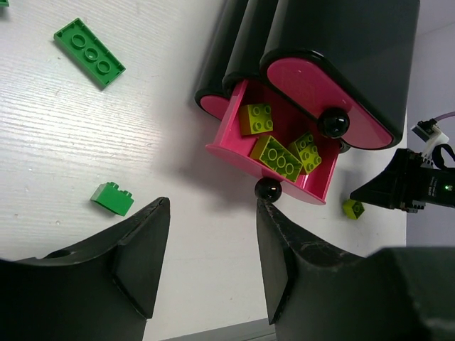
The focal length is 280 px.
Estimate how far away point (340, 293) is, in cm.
4.9
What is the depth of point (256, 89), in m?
0.302
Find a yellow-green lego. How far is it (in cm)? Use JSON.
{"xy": [269, 152], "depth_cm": 31.0}
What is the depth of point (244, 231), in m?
0.403
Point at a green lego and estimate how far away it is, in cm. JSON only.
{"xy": [76, 39], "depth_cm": 27.9}
